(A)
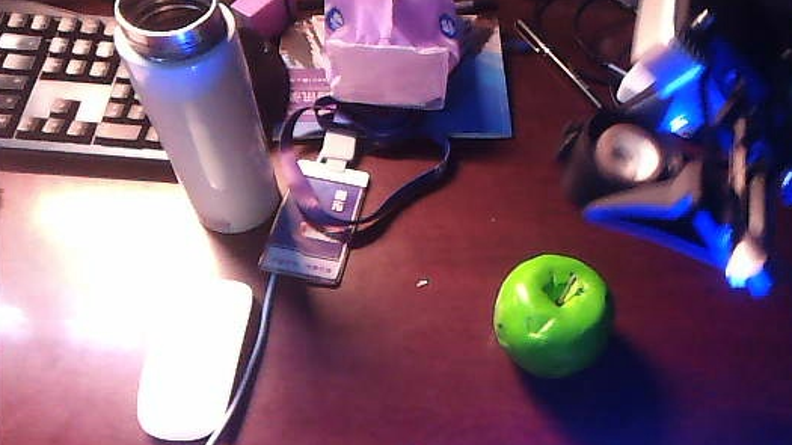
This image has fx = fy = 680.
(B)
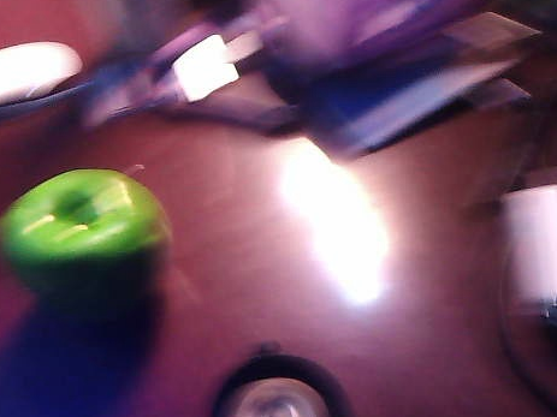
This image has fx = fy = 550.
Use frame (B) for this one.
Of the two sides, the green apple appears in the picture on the left.
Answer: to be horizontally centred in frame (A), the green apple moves left.
